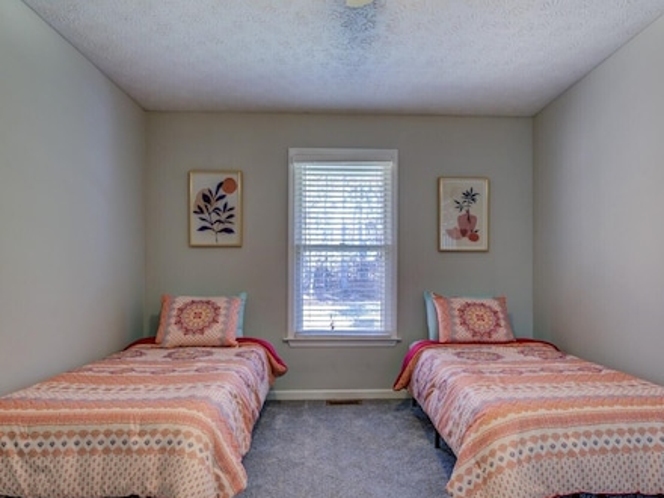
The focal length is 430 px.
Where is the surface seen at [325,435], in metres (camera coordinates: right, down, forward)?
(-0.04, 1.27, 2.83)

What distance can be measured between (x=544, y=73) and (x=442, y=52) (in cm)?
84

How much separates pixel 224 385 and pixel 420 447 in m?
1.33

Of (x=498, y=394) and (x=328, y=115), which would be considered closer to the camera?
(x=498, y=394)

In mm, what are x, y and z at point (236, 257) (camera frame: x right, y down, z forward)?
(-823, 80, 3736)

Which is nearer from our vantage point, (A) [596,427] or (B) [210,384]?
(A) [596,427]

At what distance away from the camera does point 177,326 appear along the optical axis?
3.23 m

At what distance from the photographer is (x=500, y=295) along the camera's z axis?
12.2 ft

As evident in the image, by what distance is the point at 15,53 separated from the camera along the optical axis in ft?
7.51

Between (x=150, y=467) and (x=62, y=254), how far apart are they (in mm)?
1548

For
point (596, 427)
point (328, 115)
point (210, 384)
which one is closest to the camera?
point (596, 427)

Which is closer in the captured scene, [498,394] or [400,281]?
[498,394]

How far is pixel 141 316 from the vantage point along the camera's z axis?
3639mm

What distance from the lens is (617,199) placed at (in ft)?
8.67

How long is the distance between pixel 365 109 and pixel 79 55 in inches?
81.3

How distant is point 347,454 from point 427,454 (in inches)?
19.2

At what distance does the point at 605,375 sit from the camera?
2.22 metres

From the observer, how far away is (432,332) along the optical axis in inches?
135

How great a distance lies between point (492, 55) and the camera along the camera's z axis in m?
2.75

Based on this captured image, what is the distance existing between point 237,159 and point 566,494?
3292mm

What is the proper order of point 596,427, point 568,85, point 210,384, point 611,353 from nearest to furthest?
point 596,427 → point 210,384 → point 611,353 → point 568,85

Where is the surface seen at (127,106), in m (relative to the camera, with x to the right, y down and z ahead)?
(-1.60, -1.11, 3.49)

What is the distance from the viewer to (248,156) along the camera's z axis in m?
3.78
